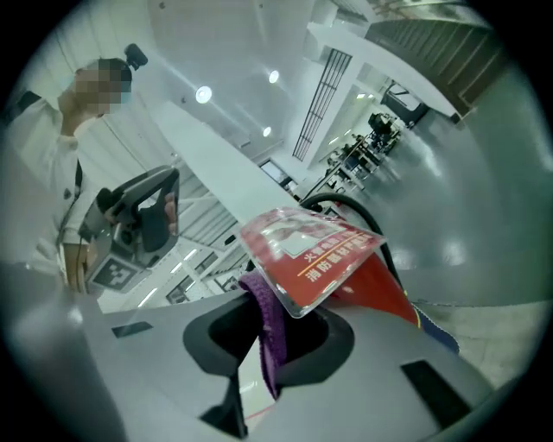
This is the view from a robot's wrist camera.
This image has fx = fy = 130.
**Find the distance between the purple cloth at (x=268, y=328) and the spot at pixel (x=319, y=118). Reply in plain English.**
They're about 20.7 ft apart.

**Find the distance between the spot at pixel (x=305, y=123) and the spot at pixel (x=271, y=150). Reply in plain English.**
They're about 7.7 ft apart.

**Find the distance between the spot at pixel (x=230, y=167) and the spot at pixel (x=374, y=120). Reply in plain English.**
They're about 15.4 ft apart.

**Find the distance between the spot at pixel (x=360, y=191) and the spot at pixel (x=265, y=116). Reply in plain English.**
They're about 17.3 ft apart.

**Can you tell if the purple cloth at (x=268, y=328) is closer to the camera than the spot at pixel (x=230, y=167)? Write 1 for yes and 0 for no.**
1

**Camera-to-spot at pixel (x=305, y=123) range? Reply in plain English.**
It's 15.9 ft away.

